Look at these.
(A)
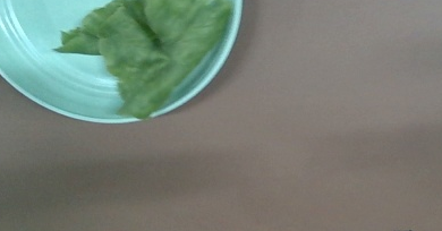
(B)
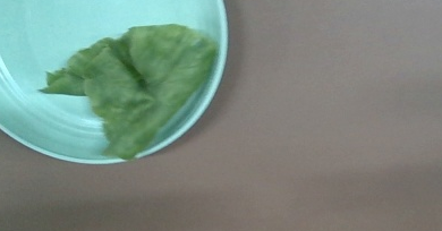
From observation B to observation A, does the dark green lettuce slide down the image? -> no
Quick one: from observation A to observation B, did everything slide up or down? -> down
